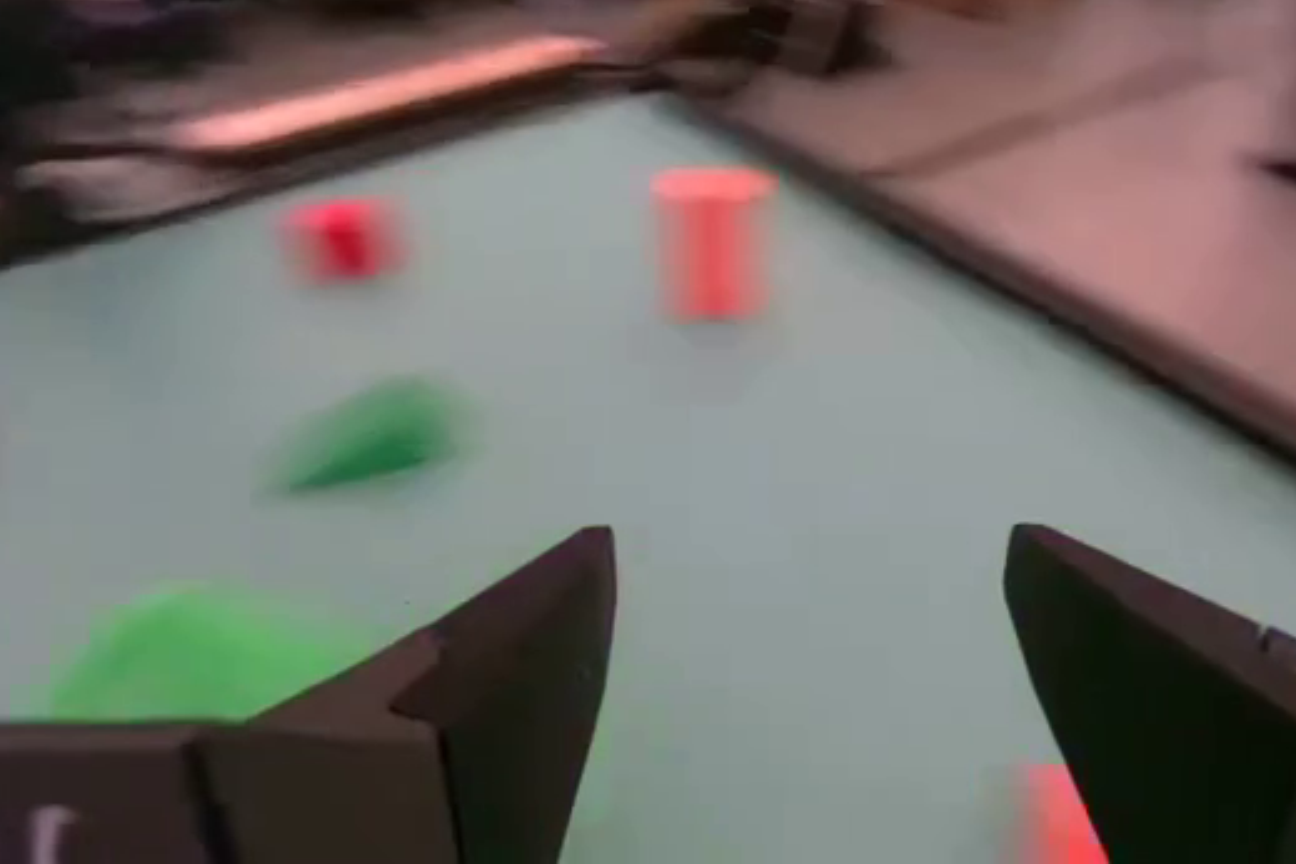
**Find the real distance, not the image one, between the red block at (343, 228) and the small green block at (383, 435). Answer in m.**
0.141 m

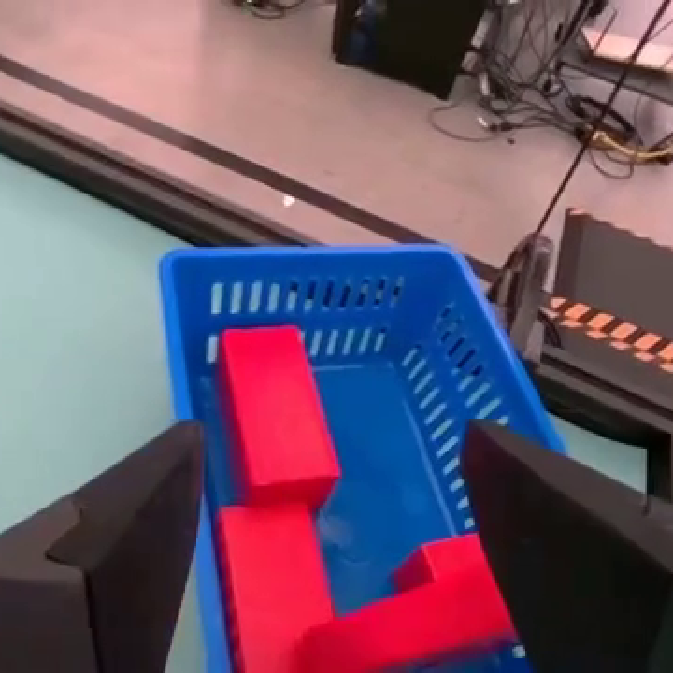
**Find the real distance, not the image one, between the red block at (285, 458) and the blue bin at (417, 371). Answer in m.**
0.083 m

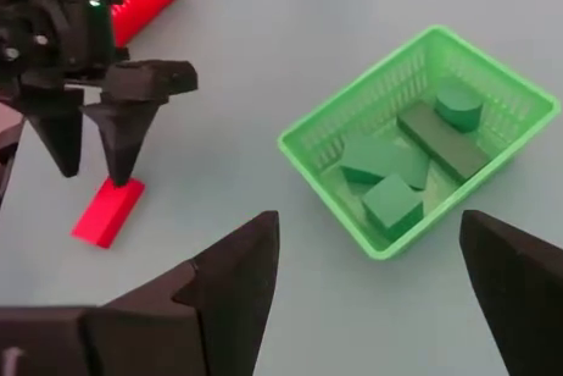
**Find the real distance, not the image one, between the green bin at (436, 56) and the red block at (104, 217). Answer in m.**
0.293 m

